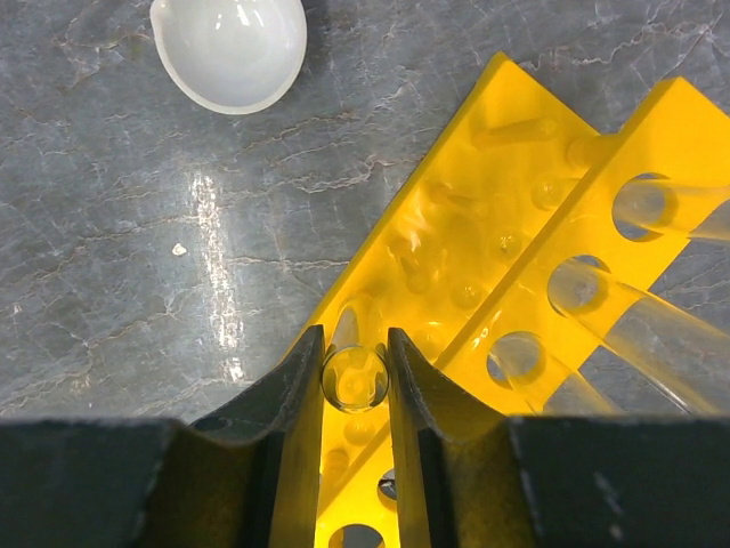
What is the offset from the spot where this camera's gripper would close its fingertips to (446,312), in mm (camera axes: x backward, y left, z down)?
(-76, -44, -2)

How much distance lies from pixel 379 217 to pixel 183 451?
7.85 inches

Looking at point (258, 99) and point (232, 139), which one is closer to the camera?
point (258, 99)

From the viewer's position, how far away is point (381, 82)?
0.704 ft

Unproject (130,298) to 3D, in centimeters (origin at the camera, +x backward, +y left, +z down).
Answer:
(-24.0, 12.6, 1.3)

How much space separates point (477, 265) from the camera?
0.723 ft

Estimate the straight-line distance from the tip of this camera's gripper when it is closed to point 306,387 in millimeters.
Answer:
55

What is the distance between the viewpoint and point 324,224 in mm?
231

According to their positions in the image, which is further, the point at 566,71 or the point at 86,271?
the point at 86,271

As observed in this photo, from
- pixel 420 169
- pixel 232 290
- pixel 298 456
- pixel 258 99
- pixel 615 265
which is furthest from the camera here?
pixel 232 290

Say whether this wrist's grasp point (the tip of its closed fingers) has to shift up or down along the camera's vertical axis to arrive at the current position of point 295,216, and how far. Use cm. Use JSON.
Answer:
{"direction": "up", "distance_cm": 5.1}

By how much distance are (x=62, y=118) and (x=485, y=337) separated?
224mm

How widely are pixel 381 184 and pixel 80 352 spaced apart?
19.1 cm

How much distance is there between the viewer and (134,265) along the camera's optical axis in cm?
23.6

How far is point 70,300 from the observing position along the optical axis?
0.789 ft

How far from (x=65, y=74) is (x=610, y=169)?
0.242m

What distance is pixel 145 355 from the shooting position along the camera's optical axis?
0.815 ft

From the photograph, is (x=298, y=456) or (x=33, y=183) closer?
(x=298, y=456)

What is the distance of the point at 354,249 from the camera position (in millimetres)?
234

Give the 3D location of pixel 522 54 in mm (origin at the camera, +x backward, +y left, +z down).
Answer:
(-212, -77, -106)

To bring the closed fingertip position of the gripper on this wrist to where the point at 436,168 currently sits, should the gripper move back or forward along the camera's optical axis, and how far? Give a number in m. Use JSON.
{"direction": "forward", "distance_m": 0.064}

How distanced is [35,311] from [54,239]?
0.043 m

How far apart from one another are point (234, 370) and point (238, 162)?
0.374ft

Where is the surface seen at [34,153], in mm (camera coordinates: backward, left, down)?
(-222, 165, -61)

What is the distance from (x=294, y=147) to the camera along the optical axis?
222 millimetres

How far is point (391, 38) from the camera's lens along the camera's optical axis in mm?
210

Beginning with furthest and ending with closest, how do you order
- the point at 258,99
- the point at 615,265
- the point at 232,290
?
1. the point at 232,290
2. the point at 258,99
3. the point at 615,265
